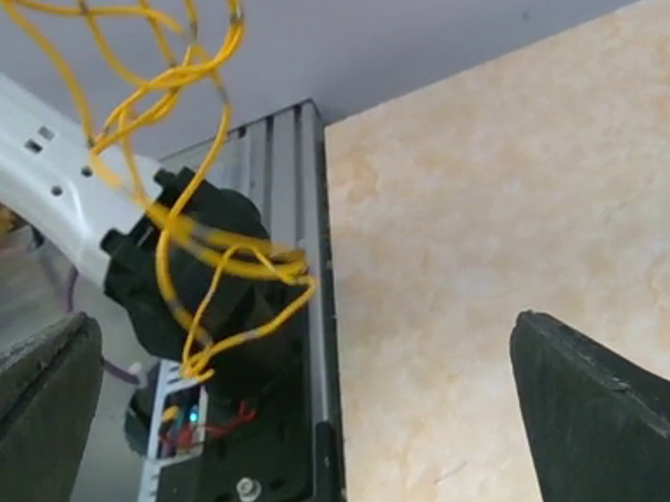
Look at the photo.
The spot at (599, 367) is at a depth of 11.1 centimeters.
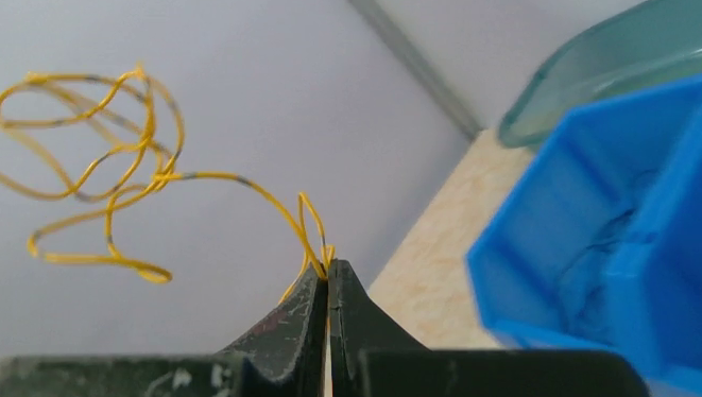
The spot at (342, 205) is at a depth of 81.9 centimeters.
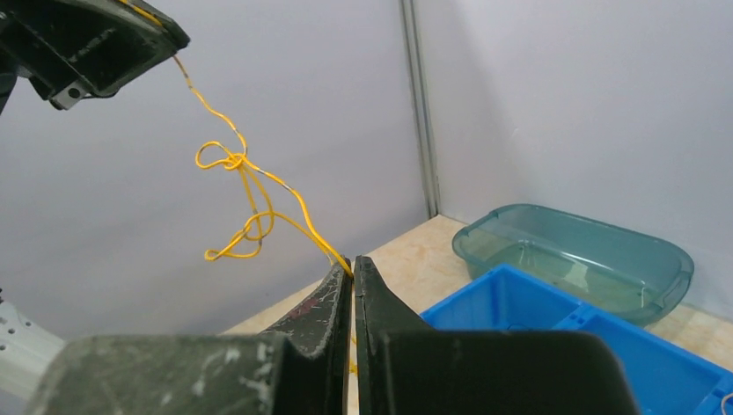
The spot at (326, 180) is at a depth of 88.6 centimeters.
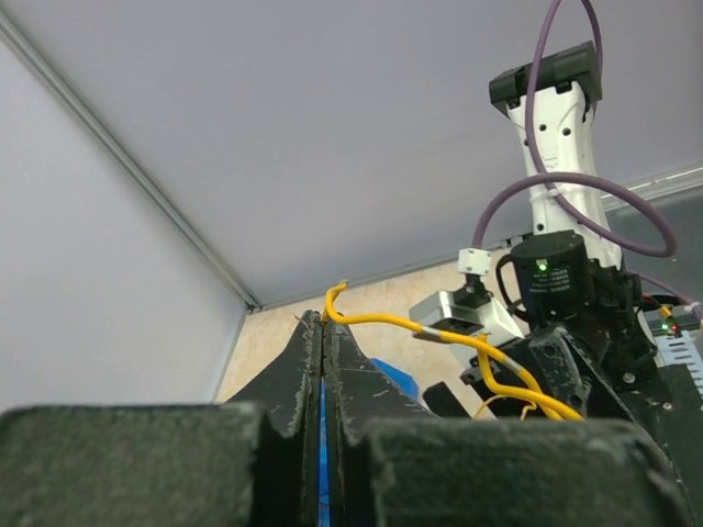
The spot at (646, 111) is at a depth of 78.2 centimeters.
